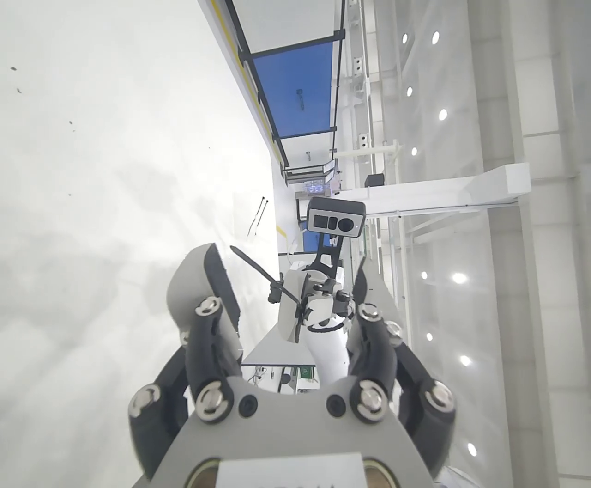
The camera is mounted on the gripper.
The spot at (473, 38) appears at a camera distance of 2.74 metres.
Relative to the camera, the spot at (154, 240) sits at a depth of 0.21 metres.
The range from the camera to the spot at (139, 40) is 0.20 metres.
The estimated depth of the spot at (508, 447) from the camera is 2.49 metres.
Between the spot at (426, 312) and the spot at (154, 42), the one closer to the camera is the spot at (154, 42).
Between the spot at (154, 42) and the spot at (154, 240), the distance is 0.22 metres.
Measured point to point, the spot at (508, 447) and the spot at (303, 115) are 4.99 metres apart.
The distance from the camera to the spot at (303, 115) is 2.62 metres.
